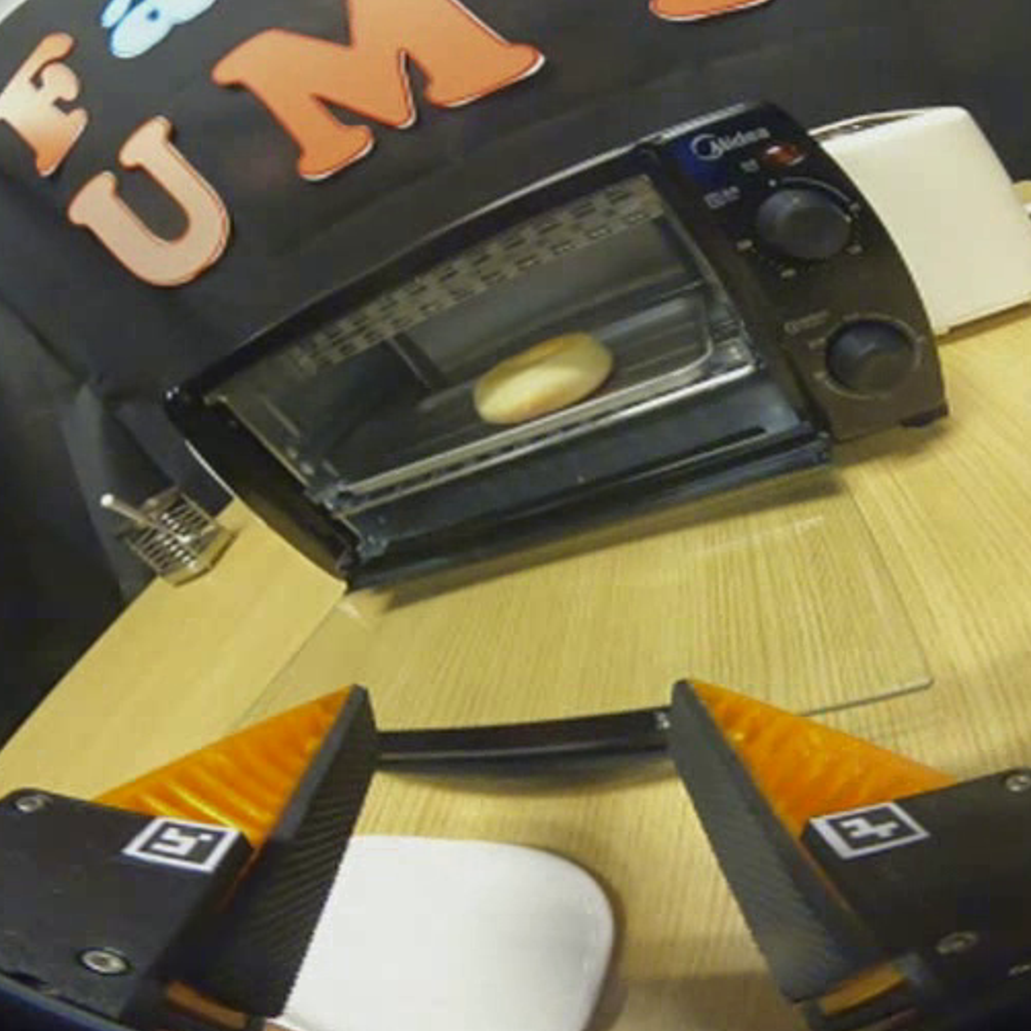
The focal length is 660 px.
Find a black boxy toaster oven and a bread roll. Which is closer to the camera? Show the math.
Black boxy toaster oven: pixel (703, 255), depth ~ 23.1 cm
Bread roll: pixel (547, 378), depth ~ 32.9 cm
Depths: 23.1 < 32.9
Answer: black boxy toaster oven
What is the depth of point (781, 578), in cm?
25.4
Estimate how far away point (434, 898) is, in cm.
17.8
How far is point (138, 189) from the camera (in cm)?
77.7
